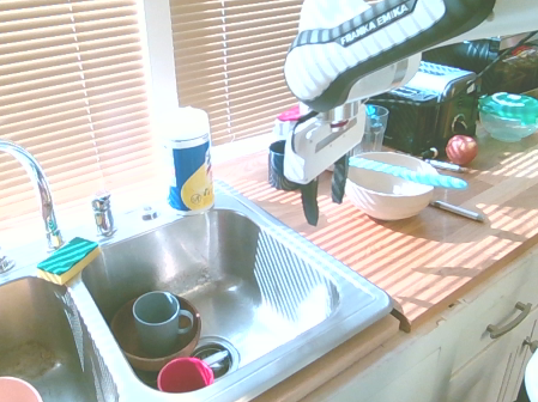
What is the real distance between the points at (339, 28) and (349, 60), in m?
0.037
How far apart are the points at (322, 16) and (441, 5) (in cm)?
22.8
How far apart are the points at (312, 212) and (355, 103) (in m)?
0.182
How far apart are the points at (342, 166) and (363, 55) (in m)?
0.330
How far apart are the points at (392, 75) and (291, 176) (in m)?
0.198
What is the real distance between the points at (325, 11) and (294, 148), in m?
0.190
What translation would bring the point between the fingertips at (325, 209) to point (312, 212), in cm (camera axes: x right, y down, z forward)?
-3.2, -0.3, -4.6
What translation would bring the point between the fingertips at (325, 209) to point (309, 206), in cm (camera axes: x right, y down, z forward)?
-3.6, -1.3, -5.0
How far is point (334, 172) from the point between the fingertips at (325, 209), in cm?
6.5
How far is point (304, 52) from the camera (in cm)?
54.7
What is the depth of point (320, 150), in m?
0.695
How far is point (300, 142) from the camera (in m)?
0.661
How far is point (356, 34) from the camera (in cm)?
49.0
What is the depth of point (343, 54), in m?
0.509
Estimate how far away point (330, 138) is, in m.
0.717
